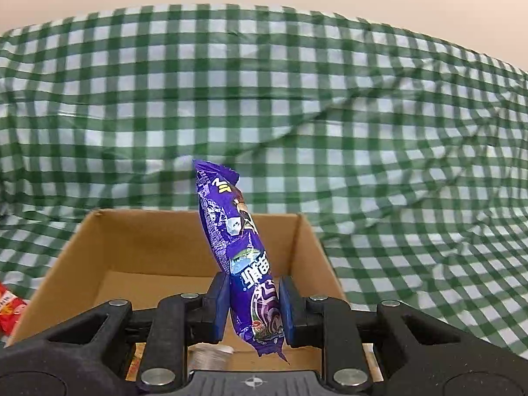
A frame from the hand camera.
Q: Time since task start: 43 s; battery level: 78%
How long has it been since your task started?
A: 43 seconds
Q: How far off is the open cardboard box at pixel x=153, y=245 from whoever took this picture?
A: 42.6 cm
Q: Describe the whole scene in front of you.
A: A black gripper with blue-grey finger pads is holding a purple packet with colourful printing upright. Behind and below it is an open cardboard box with some items inside, and a red packet is partly visible at the left. A green and white checked cloth hangs in the background.
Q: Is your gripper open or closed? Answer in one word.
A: Closed
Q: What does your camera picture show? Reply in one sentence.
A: It shows a black gripper holding a purple packet above an open cardboard box, with a green and white checked cloth behind.
